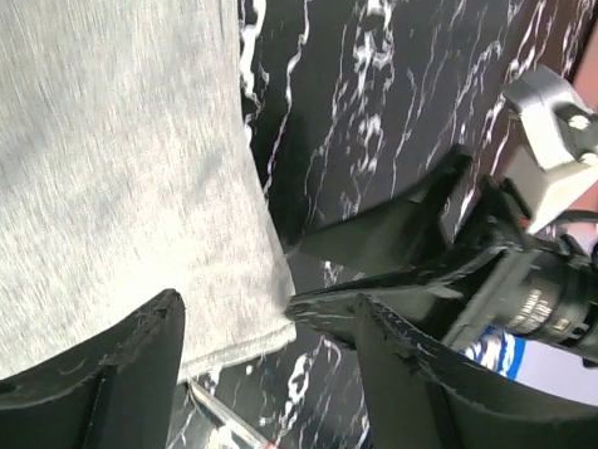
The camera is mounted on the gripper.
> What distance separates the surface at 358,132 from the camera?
Somewhere near 35.3 cm.
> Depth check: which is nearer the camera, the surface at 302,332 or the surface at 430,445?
The surface at 430,445 is closest.
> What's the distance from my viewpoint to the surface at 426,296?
24.6 cm from the camera.
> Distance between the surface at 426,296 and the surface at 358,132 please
About 14.9 cm.
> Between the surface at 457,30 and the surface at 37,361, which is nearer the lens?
The surface at 37,361 is nearer the lens.
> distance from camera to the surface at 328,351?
I'd say 40.9 cm.
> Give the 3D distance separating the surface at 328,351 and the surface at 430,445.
About 33.9 cm.
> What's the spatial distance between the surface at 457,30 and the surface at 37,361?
It's about 38.2 cm.
